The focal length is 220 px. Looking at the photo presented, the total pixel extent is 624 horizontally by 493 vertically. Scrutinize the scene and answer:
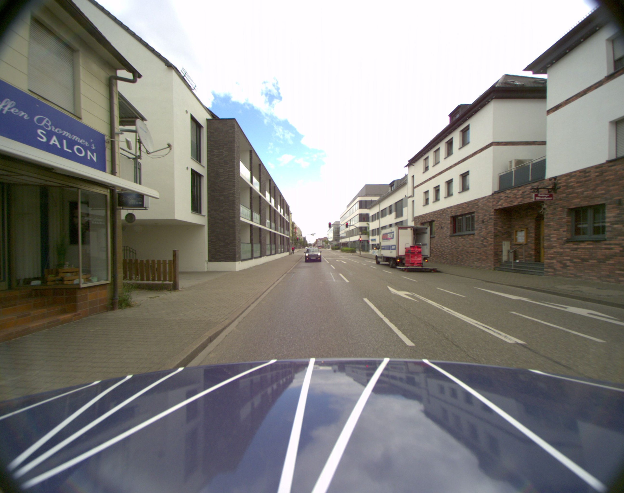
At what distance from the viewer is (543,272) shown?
9908 millimetres

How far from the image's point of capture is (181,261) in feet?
43.3

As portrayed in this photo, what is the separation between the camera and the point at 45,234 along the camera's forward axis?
472 cm

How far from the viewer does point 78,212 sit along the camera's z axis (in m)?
4.99

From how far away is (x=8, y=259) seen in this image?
13.3 ft

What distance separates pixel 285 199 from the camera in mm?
35936

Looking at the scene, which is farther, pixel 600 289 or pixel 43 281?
pixel 600 289

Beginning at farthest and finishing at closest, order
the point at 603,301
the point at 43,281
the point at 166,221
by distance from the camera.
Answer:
the point at 166,221, the point at 603,301, the point at 43,281

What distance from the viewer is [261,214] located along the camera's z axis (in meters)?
20.0

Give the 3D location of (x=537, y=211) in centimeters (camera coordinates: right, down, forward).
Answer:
(1115, -183, 1091)

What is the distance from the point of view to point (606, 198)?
7589mm

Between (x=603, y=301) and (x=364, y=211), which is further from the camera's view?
(x=364, y=211)

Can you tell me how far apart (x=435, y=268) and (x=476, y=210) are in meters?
4.50

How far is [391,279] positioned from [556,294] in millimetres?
5564

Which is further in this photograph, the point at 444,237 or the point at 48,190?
the point at 444,237

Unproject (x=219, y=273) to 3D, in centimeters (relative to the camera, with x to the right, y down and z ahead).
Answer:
(-564, 147, 1324)

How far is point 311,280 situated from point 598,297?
31.6ft

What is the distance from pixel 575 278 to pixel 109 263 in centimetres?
1524

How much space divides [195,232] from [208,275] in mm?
2873

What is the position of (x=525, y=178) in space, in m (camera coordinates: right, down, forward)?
(10.66, -3.53, 10.98)

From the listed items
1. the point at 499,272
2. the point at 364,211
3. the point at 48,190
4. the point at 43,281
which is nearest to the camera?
the point at 48,190

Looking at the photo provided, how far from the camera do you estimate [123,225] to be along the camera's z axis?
513 centimetres

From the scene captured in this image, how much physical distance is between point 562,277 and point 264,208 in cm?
1992
